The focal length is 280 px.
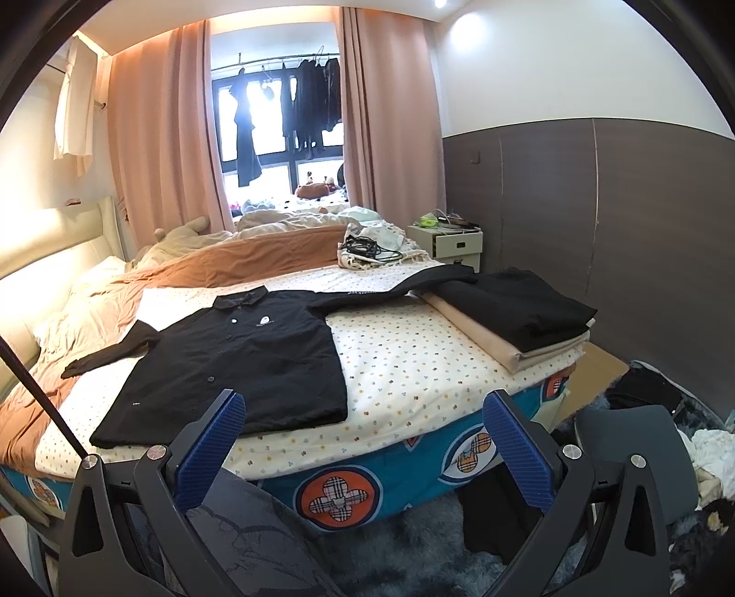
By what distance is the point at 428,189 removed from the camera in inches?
81.95

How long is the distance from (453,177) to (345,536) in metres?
2.363

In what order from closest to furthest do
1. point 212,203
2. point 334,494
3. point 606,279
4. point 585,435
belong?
1. point 334,494
2. point 585,435
3. point 606,279
4. point 212,203

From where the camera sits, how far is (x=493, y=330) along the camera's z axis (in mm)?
483

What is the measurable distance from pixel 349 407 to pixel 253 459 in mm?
160

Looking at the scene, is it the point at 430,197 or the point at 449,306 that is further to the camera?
the point at 430,197

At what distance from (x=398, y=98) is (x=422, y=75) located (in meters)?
0.385

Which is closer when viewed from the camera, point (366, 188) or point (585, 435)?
point (585, 435)

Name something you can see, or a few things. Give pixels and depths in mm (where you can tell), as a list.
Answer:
- white nightstand [449,240]: 1770 mm
- dark chair [629,440]

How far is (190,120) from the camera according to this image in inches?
52.33

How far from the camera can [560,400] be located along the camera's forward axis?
1.809ft

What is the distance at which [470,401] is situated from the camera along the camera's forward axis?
0.418m

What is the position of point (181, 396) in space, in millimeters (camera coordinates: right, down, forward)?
(-308, 136, 393)

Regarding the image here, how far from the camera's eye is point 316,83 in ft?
6.589

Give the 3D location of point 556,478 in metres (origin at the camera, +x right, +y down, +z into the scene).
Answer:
(0.057, 0.049, 0.062)

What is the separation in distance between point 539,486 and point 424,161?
231.2 centimetres

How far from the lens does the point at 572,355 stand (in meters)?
0.492

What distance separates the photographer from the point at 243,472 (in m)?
0.332
